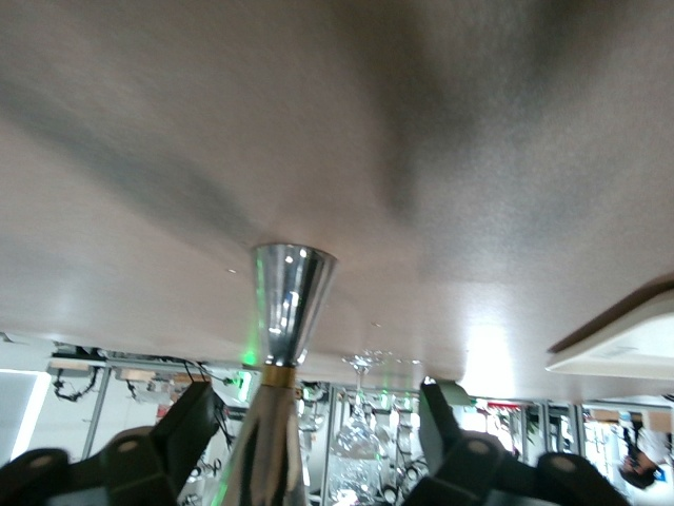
Query: Order the surface at <124, 195> and the surface at <121, 117> by distance to the camera: which is closest?
Result: surface at <121, 117>
Query: i need the depth for the surface at <44, 108>
Measure in cm. Roughly is fine. Leave out the unit.
Result: 9
Query: What's the camera depth reading for the surface at <181, 49>, in cm? Roughly is fine. Leave out the unit.
Result: 7
Query: Calculate the distance from the surface at <52, 42> to the surface at <121, 117>. Measure in cm. Roughly is fine. Leave out the unit.
Result: 2
Query: How far is it from the surface at <172, 39> over to the surface at <124, 195>, in cm? Roughly is fine. Leave out the unit.
Result: 8
Query: what is distance of the surface at <52, 42> to the camera
Measure in cm. Roughly is fine. Leave out the unit.
Result: 8
Query: For this image, determine the depth of the surface at <172, 39>. Measure in cm. Roughly is fine. Leave out the unit.
Result: 7
Query: Estimate the camera's range to the surface at <568, 488>. Measure in cm. Roughly is fine. Leave out the unit.
Result: 9
